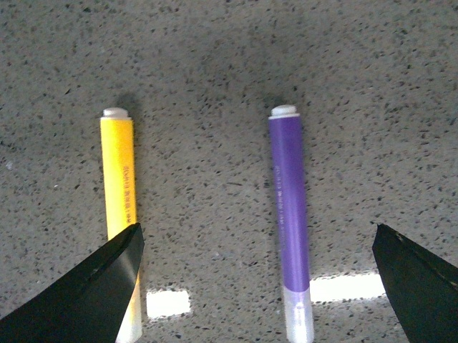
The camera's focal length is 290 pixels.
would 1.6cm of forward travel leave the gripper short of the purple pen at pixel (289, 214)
yep
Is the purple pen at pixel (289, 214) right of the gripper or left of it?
right
